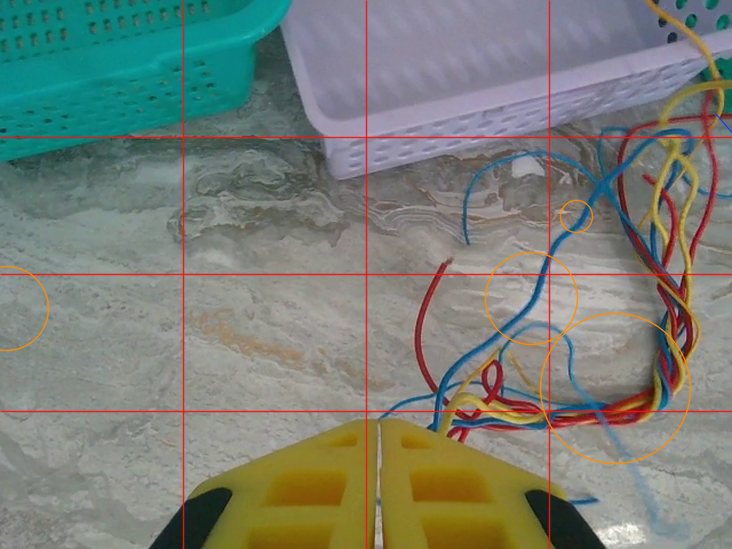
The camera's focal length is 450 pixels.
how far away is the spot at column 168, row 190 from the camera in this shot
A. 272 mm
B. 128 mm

A. 272 mm

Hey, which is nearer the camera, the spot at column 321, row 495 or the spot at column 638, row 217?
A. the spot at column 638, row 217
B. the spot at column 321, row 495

B. the spot at column 321, row 495

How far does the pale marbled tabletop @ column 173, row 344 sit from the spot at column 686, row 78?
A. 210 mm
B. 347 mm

B. 347 mm

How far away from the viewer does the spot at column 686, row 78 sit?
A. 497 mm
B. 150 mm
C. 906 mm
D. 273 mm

D. 273 mm

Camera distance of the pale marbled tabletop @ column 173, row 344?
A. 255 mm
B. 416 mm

A. 255 mm

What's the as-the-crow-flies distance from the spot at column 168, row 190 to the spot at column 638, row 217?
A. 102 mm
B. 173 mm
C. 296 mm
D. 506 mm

C. 296 mm

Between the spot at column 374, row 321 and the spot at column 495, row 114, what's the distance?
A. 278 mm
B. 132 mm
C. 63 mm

B. 132 mm

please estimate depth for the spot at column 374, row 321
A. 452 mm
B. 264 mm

B. 264 mm

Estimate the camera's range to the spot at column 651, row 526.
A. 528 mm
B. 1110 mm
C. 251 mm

C. 251 mm

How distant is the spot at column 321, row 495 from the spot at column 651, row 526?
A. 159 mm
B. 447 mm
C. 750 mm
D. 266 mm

D. 266 mm

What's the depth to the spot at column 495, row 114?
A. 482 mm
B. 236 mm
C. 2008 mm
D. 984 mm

B. 236 mm

